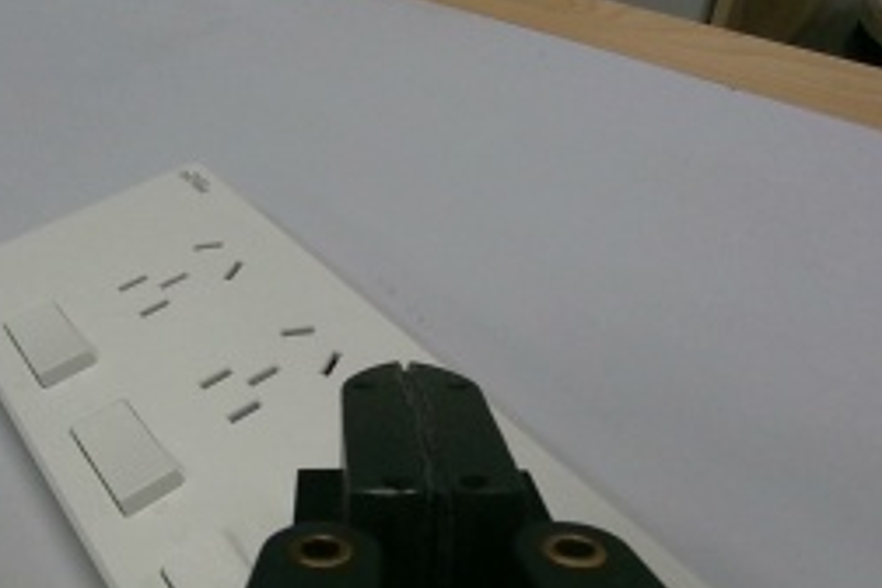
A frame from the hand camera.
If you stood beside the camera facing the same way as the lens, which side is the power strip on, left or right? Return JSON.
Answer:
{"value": "left"}
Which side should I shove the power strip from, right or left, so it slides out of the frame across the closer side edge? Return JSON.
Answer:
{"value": "right"}
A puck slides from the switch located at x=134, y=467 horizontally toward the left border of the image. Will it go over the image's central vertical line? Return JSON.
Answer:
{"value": "no"}
